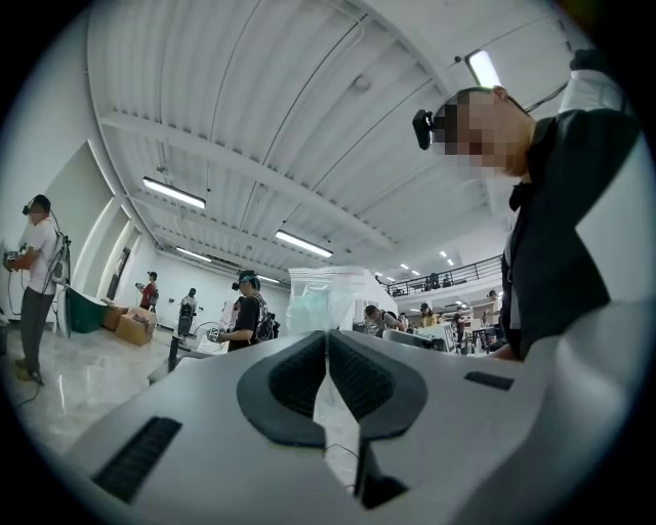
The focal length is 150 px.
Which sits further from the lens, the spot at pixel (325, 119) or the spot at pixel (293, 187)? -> the spot at pixel (293, 187)
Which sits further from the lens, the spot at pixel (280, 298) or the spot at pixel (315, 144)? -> the spot at pixel (280, 298)
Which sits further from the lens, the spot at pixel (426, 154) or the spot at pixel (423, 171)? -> the spot at pixel (423, 171)
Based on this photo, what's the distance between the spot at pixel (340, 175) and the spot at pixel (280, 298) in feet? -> 13.7 feet
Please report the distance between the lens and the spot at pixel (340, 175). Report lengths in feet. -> 6.0 feet
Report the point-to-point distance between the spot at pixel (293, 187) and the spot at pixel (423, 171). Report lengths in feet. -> 5.6 feet
